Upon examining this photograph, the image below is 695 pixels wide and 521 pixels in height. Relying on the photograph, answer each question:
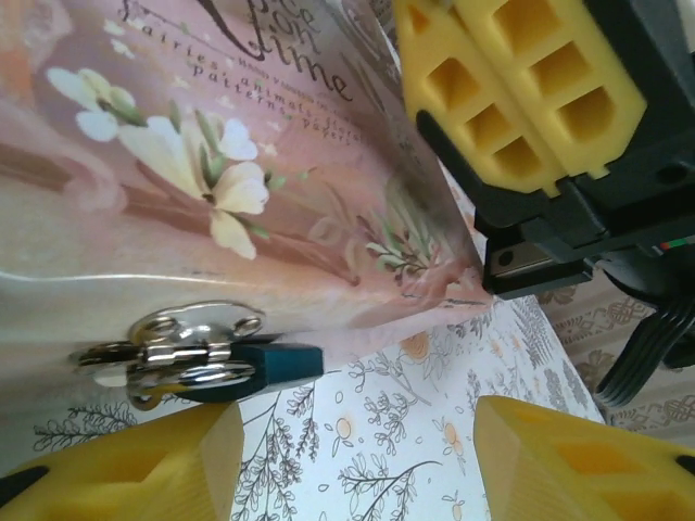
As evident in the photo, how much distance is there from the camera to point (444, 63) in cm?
10.0

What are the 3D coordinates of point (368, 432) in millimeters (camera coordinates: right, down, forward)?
(8, 81, 198)

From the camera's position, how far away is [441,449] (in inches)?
9.32

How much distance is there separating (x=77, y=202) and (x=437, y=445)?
0.230 m

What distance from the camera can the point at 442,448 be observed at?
23.8cm

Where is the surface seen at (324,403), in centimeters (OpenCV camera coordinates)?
(-1.2, 6.2, 18.6)

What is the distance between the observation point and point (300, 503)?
15.4 centimetres

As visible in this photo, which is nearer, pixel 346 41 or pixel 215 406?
pixel 215 406

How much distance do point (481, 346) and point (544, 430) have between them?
0.944ft

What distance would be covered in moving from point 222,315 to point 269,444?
0.342 feet

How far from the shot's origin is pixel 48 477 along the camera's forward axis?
62mm

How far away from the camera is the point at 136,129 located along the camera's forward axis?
2.49 inches

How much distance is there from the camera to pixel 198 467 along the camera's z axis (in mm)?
70

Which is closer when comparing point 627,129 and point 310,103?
point 627,129

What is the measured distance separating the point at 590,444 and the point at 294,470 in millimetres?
117

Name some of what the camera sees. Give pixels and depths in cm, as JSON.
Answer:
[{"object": "pink illustrated rectangular tin", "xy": [218, 130], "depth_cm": 7.8}]

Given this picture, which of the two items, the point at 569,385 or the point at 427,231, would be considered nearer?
the point at 427,231

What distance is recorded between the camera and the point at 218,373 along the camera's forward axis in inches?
2.87
